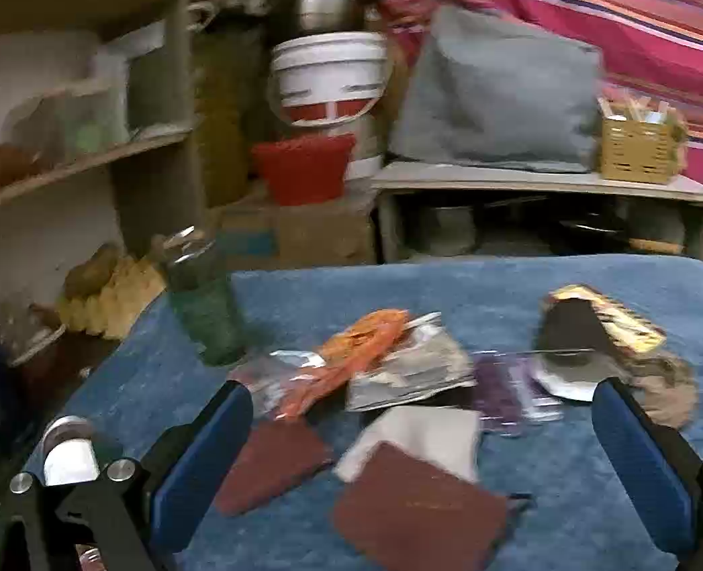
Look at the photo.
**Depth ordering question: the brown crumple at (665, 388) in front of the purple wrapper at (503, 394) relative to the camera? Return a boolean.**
true

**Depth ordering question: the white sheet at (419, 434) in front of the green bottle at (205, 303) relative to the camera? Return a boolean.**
true

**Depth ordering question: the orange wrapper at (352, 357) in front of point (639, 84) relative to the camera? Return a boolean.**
true

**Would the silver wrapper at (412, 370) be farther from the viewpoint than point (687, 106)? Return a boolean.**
false

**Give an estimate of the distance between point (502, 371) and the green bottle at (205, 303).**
around 23.9 cm

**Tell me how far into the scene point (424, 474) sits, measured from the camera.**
around 19.7 cm

